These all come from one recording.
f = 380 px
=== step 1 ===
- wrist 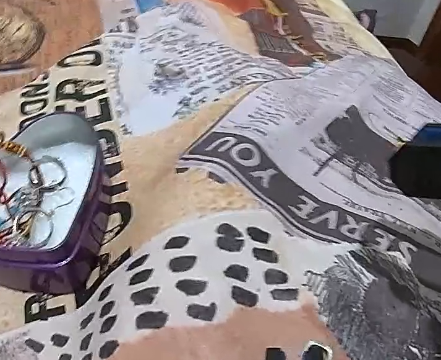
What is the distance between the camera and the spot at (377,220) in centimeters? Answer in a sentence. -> Its depth is about 17.6 cm.
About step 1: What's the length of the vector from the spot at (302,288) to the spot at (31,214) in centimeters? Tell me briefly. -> Estimated: 13.6 cm.
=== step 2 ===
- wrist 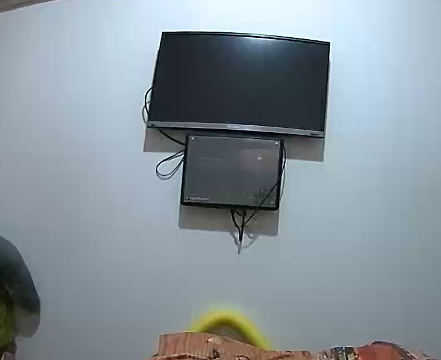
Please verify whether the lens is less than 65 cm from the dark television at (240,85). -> no
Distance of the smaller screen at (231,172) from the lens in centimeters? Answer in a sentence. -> It's about 152.8 cm away.
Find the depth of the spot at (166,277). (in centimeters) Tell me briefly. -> Depth: 158.2 cm.
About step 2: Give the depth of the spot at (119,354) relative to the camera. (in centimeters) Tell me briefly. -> 156.5 cm from the camera.
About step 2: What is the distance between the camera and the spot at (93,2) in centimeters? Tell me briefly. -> Looks like 172.5 cm.
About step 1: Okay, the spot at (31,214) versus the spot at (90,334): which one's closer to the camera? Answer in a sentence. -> The closer one is the spot at (90,334).
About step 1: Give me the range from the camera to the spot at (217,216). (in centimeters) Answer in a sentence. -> I'd estimate 16.4 cm.
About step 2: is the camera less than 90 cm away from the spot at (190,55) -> no
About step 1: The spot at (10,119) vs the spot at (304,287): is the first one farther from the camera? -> yes
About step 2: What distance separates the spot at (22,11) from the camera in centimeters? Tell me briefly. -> About 175.8 cm from the camera.
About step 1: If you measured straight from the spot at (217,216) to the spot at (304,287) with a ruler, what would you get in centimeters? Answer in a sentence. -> I'd say 4.8 cm.
